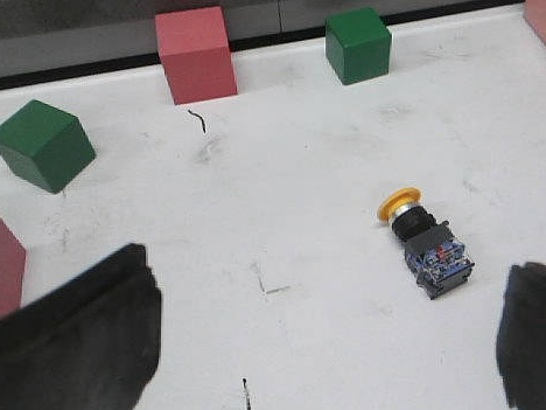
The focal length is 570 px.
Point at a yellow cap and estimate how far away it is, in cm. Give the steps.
Location: (403, 196)
Edge pixels: (377, 214), (418, 189)
Size in the image = sqrt((418 - 377)**2 + (214 - 189)**2) = 48 px
True size ~ 3.6 cm
Depth = focal length * true size / size in the image = 570 * 3.6 / 48 = 42.8 cm
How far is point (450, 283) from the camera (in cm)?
40.3
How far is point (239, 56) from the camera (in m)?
0.58
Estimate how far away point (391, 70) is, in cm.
56.8
